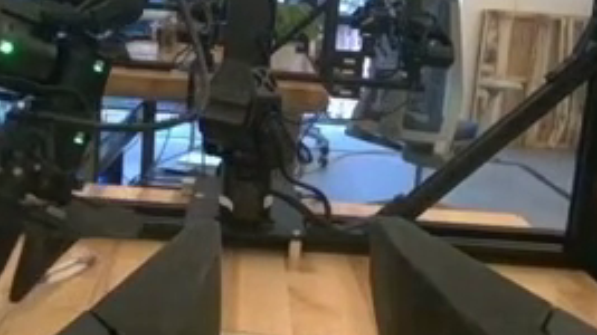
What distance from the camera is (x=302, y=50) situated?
249.6 cm

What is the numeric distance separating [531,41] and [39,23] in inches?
173.96

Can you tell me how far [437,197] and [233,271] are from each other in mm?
228

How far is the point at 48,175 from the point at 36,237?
50 millimetres

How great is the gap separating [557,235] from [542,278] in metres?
0.099

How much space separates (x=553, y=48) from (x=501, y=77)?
1.176 ft

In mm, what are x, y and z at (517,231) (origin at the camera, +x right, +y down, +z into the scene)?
(242, 69, 839)

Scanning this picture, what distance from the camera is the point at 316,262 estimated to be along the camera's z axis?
0.748 meters

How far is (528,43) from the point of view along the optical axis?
456.6 cm

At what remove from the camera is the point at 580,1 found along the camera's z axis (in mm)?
4530

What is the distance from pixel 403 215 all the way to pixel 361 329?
0.199m

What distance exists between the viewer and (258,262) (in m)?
0.732

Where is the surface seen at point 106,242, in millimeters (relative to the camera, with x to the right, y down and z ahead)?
(-197, 76, 733)

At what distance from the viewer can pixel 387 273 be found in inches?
3.94

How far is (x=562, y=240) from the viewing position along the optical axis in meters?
0.822

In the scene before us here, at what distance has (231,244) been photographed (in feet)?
2.502

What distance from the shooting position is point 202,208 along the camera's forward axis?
0.783 m

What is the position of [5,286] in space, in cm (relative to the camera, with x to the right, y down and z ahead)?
(-25.0, 10.2, 60.7)
